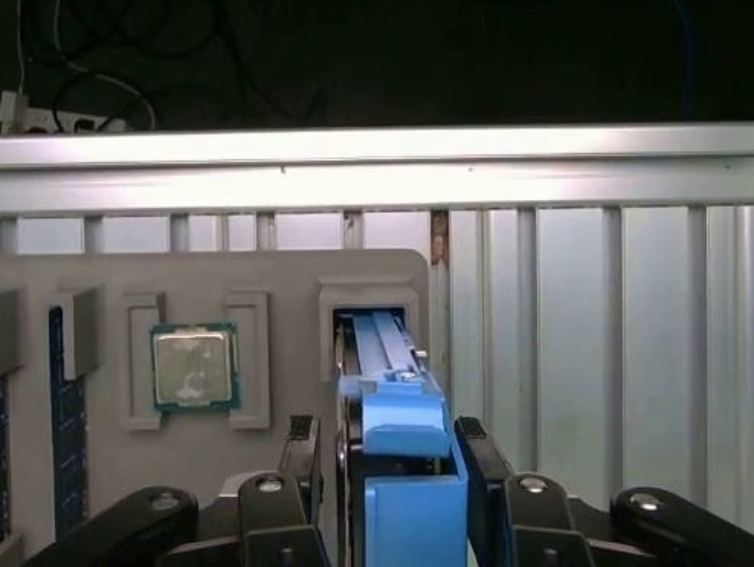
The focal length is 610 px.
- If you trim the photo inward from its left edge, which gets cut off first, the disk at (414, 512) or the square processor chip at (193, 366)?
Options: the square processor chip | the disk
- the square processor chip
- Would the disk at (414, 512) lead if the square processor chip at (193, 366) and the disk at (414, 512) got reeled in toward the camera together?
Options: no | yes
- yes
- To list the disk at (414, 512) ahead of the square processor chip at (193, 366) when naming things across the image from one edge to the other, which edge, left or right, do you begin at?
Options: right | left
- right
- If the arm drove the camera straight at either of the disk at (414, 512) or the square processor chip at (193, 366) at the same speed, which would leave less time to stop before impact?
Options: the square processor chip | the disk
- the disk
